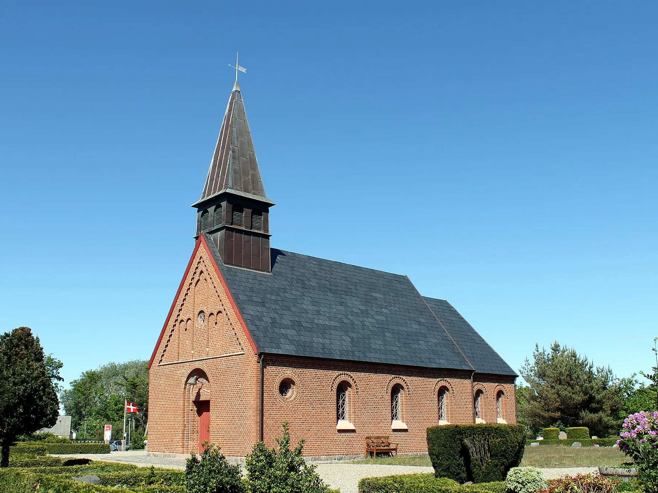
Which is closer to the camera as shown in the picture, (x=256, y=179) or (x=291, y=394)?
(x=291, y=394)

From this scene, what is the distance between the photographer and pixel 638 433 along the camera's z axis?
39.0 feet

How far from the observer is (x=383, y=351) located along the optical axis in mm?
29188

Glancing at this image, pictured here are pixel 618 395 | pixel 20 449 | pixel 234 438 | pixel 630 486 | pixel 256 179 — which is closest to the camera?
pixel 630 486

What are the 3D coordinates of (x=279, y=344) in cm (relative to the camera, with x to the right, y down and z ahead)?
(-208, 415, 2534)

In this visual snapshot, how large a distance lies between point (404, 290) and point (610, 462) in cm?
1638

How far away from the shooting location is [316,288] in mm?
30597

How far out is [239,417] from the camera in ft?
80.7

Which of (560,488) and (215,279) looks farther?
(215,279)

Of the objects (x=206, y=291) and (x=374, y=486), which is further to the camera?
(x=206, y=291)

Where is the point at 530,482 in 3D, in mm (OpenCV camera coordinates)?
(4796, 5640, 14356)

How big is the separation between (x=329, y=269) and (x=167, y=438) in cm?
1179

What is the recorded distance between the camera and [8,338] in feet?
79.0

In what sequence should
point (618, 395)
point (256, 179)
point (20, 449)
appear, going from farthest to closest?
point (618, 395) → point (20, 449) → point (256, 179)

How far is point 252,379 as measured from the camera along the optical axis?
79.9 ft

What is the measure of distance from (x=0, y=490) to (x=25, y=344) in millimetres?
8393

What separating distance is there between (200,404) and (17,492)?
11.4 meters

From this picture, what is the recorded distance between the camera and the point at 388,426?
92.9 ft

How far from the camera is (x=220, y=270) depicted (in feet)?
89.3

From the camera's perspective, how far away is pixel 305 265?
3180 centimetres

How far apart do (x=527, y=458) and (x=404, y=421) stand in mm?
6566

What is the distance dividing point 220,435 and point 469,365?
47.7 feet

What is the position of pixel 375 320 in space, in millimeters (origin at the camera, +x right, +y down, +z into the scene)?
(2417, 3809, 31127)
